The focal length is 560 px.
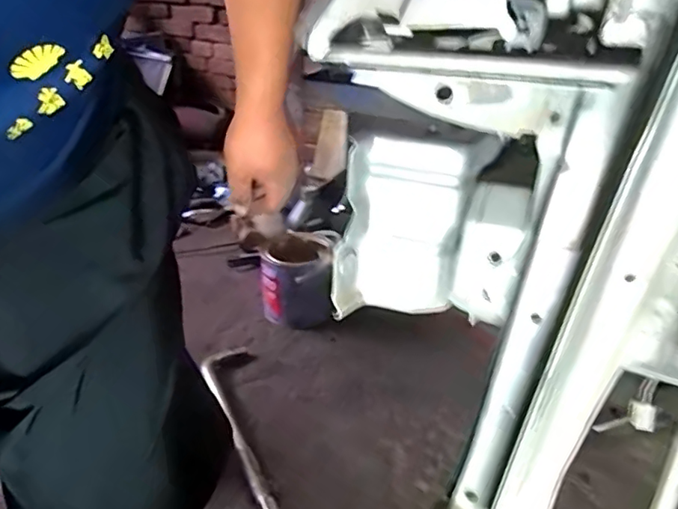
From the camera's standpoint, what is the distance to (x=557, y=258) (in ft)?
0.994

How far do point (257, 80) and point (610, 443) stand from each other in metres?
0.847

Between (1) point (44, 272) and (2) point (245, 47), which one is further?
(2) point (245, 47)

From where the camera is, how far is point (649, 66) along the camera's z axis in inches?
9.75

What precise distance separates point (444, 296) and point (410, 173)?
0.100 metres

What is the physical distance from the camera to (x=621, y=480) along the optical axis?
2.904 ft

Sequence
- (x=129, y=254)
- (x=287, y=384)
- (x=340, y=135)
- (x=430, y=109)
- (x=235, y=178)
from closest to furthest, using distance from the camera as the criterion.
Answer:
1. (x=430, y=109)
2. (x=129, y=254)
3. (x=235, y=178)
4. (x=287, y=384)
5. (x=340, y=135)

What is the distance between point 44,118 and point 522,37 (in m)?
0.232

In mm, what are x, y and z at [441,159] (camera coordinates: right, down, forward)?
(68, -63, 370)

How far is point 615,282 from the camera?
0.294 metres

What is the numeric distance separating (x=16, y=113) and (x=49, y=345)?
0.270m

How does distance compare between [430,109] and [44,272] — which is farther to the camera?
[44,272]

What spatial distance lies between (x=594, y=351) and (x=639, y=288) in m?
0.047

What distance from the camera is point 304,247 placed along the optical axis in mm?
1254

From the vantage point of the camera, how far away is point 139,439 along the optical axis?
42.7cm

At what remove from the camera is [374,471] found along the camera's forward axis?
0.891 m

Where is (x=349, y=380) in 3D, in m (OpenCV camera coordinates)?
(0.019, 0.240, 1.060)

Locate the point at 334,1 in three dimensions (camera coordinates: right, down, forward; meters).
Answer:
(-0.002, -0.138, 0.305)

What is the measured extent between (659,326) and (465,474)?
0.166m

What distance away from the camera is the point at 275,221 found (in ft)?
5.113

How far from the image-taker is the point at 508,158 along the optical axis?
408 mm

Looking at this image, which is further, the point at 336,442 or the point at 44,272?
the point at 336,442

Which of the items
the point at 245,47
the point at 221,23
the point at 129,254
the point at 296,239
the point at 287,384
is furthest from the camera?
the point at 221,23
